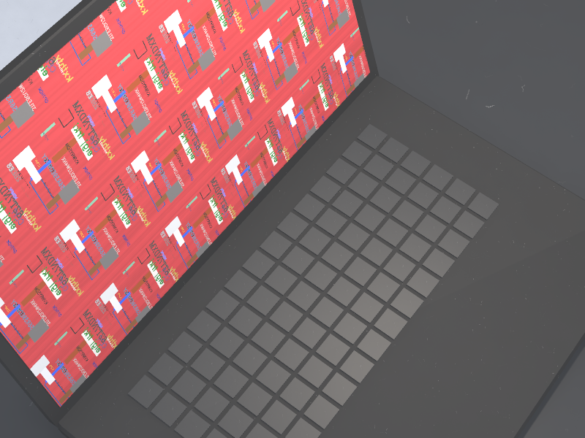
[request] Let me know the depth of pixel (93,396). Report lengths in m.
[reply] 0.639
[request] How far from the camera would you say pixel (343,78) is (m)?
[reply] 0.737
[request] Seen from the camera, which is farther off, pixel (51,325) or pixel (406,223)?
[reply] pixel (406,223)
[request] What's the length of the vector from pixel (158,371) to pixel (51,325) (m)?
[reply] 0.083
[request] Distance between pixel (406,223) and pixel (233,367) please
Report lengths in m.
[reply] 0.158
